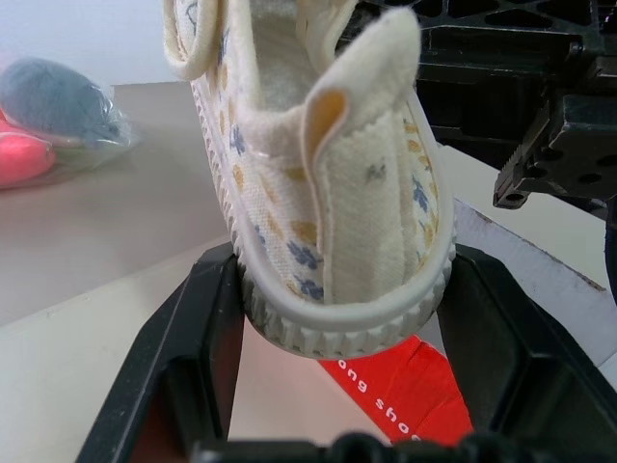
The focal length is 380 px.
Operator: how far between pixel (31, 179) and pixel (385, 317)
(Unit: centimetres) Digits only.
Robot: 37.6
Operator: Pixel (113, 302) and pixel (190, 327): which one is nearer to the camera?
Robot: pixel (190, 327)
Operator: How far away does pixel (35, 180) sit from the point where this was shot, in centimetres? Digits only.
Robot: 33.7
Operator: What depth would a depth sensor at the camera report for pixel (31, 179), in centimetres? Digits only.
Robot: 33.3
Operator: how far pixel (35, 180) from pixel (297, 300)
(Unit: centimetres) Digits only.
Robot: 36.6
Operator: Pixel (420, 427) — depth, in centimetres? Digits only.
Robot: 20.5
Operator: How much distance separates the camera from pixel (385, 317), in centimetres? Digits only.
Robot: 6.9
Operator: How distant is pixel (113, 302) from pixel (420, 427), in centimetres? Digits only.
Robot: 20.9
